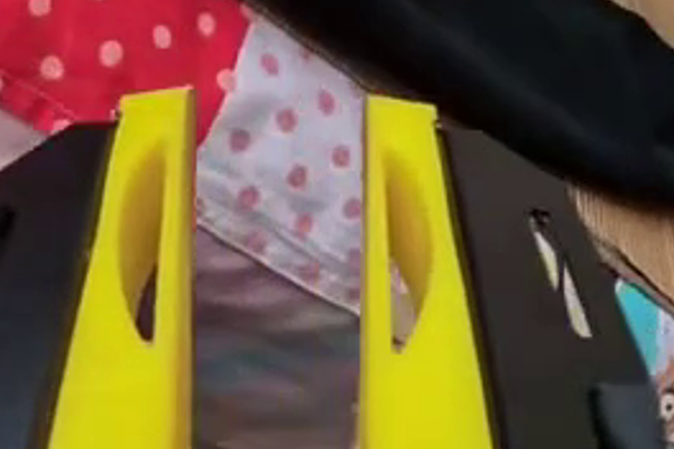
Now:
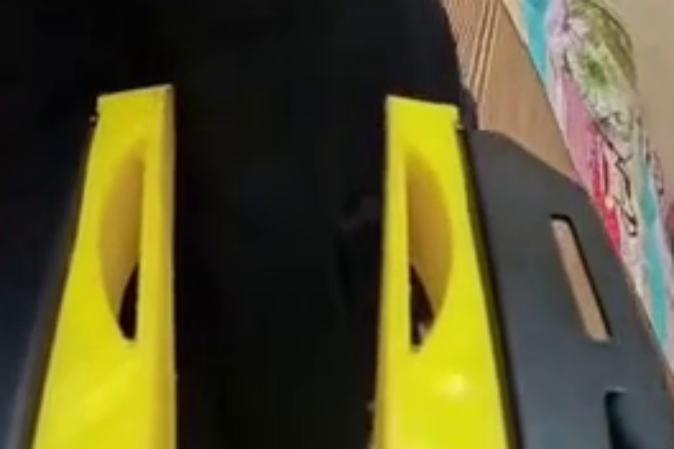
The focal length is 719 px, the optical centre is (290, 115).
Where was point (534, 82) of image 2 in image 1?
out of view
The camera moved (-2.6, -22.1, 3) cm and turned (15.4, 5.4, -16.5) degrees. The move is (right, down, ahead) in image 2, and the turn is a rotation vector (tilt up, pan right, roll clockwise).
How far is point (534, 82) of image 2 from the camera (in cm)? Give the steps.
Match in image 1: out of view, so can't triangulate
Depth by eye ≈ 109.6 cm
